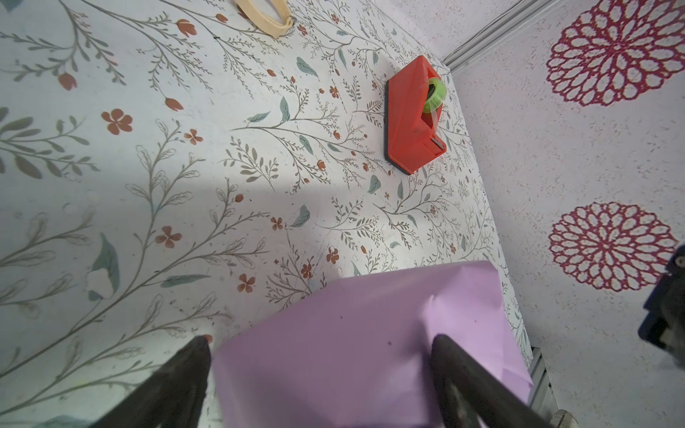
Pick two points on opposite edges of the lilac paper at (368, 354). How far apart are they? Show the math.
Physical size: about 17.0 cm
Opposite edges: (215, 377), (511, 334)
Size in pixels = sqrt((511 - 215)^2 + (377 - 334)^2) = 299 px
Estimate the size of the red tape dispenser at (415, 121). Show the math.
Physical size: about 16.3 cm
Opposite edges: (415, 172), (416, 58)
Size in pixels = sqrt((416 - 415)^2 + (172 - 58)^2) = 114 px
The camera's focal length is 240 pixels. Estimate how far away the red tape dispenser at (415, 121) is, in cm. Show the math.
Distance = focal length * physical size / size in pixels = 240 * 16.3 / 114 = 34.3 cm
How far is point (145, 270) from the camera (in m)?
0.151
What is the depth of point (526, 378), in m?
0.114
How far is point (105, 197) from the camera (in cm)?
14.7
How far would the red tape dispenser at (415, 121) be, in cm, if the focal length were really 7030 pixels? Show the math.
Distance = focal length * physical size / size in pixels = 7030 * 16.3 / 114 = 1005.2 cm
